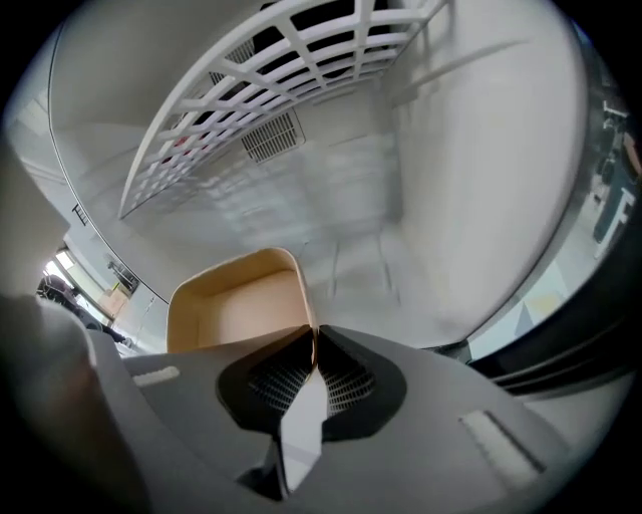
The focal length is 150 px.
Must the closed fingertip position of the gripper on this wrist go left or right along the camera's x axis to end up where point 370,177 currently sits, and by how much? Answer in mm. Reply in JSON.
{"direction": "right", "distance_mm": 83}

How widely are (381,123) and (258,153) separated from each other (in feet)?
0.610

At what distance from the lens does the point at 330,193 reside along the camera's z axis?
23.6 centimetres

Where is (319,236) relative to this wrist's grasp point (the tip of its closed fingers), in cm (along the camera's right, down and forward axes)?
(0.7, -8.5, 19.1)

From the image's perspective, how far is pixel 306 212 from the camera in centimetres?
26.8

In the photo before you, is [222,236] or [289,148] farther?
[222,236]

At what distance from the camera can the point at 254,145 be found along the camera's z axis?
0.645 feet

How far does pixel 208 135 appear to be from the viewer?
11.9 cm

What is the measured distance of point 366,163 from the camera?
0.636 ft

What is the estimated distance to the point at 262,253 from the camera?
0.141 meters

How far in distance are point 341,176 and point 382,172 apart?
0.202ft

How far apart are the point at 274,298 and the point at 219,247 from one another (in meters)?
0.228

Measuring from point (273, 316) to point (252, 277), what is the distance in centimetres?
4.8

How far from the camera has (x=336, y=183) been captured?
22.3 centimetres

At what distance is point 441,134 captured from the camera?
0.246 feet

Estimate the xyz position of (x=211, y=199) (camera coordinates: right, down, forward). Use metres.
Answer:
(-0.227, -0.112, 0.267)

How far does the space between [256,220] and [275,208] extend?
56 mm

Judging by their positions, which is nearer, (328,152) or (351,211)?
(328,152)

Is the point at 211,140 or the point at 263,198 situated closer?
the point at 211,140

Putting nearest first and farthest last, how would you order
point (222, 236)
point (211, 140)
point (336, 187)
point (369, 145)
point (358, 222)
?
point (211, 140) → point (369, 145) → point (336, 187) → point (358, 222) → point (222, 236)

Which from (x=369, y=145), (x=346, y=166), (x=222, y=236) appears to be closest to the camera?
(x=369, y=145)

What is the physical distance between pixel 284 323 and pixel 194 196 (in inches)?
11.45

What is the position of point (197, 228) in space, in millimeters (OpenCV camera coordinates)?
(-238, -47, 245)

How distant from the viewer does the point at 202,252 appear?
258mm

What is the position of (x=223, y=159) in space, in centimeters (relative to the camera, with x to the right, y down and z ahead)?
(-16.8, -16.3, 21.3)

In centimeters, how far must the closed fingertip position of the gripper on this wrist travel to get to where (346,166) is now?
20.9
